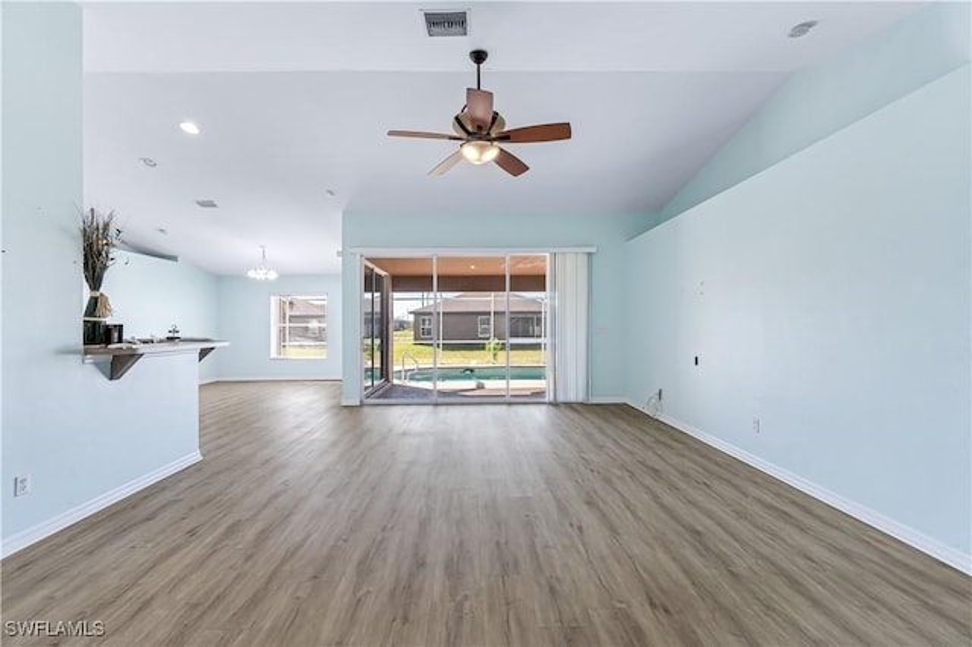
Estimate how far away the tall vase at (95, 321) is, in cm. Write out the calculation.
Edge pixels: (99, 291), (91, 345)
Physical size ≈ 37.4 cm
Size in pixels = √((99 - 91)² + (345 - 291)²) = 55 px
Focal length ≈ 440 px
Distance = focal length × physical size / size in pixels = 440 × 37.4 / 55 = 299.2 cm
